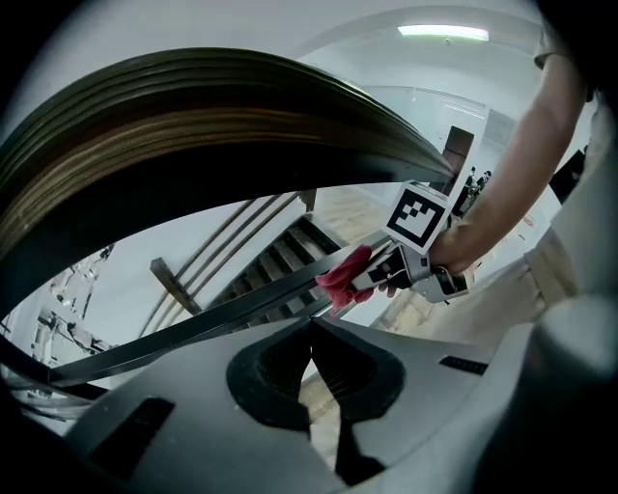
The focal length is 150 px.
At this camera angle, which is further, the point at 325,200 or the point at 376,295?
the point at 325,200

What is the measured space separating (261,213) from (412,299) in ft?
6.264

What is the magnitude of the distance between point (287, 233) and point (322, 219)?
53.1 centimetres

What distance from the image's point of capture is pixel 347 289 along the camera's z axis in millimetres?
258

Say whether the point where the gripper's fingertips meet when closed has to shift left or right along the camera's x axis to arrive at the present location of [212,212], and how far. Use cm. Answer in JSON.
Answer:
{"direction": "left", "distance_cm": 107.7}

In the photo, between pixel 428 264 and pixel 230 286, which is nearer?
pixel 428 264

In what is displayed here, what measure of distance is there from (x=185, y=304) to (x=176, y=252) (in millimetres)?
876

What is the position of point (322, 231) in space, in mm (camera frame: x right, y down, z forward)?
(131, -217, 1826)

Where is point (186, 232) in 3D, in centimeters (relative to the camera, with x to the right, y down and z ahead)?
(-136.6, -17.9, 132.1)

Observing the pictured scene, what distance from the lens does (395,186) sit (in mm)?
2697

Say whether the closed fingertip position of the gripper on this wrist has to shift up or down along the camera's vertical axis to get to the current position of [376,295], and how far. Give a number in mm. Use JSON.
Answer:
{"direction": "down", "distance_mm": 323}

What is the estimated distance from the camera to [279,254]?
1921mm

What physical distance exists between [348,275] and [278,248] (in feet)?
5.804

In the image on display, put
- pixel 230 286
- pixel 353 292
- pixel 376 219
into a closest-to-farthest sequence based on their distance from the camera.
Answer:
pixel 353 292, pixel 230 286, pixel 376 219

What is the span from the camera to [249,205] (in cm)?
160.1

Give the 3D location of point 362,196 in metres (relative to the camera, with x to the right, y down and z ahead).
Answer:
(1.167, -1.194, 3.157)

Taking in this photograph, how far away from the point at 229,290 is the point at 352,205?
2558 millimetres

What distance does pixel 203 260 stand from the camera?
1615 millimetres

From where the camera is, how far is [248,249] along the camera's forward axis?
193.3cm

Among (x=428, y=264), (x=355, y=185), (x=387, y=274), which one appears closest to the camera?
(x=428, y=264)

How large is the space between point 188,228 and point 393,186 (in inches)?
139.29

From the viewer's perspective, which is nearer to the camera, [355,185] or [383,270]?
[383,270]

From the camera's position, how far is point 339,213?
2.273 meters

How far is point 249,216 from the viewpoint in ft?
5.517

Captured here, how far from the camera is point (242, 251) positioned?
6.225 feet

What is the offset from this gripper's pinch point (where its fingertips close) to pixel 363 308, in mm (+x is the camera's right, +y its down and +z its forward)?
(366, 380, 872)

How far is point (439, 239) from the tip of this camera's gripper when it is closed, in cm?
18.2
